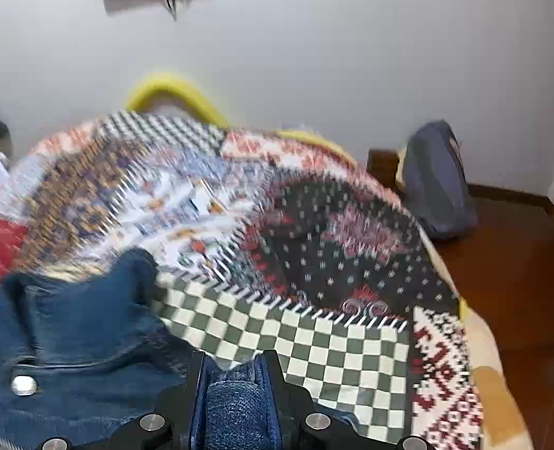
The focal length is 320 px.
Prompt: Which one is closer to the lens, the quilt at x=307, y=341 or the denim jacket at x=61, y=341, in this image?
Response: The denim jacket.

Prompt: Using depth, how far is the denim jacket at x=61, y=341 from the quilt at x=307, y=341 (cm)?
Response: 20.6 cm.

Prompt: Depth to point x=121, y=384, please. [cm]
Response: 18.5 cm.

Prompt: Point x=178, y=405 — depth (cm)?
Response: 7.6 cm.

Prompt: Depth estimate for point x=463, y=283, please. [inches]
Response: 40.8 in.

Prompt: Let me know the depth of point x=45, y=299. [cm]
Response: 22.8 cm.

